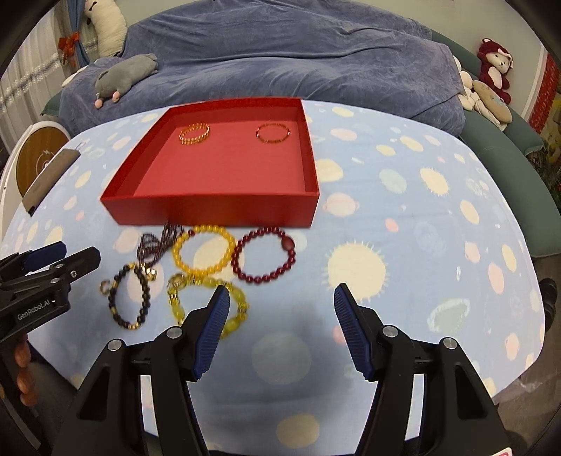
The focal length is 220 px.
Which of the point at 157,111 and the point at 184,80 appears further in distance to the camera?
the point at 184,80

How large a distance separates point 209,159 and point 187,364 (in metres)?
0.282

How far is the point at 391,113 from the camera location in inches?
29.45

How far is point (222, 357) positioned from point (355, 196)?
0.227 metres

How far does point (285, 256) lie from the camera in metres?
0.210

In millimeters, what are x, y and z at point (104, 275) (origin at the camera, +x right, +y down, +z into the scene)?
(-204, 46, 186)

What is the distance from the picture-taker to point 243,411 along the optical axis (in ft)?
0.425

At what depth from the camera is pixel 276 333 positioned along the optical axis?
0.557ft

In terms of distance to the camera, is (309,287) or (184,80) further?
(184,80)

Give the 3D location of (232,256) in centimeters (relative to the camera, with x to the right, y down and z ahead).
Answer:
(-4.7, 2.0, 20.5)

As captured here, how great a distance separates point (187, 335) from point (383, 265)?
7.65 inches

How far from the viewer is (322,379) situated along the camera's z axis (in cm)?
14.7

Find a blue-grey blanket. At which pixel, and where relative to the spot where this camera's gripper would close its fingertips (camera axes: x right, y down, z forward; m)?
[281, 60], offset (-0.005, -0.893, 0.675)

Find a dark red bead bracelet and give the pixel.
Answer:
[264, 254]

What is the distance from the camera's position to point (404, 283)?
19.5cm

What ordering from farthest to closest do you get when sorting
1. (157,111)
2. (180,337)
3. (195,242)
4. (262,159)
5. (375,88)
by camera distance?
(375,88) → (157,111) → (262,159) → (195,242) → (180,337)

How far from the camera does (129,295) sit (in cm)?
17.6

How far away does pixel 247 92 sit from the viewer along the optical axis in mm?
728

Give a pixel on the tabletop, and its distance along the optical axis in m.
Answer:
[403, 218], 0.241 m

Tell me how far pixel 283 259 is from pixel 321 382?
0.394 ft
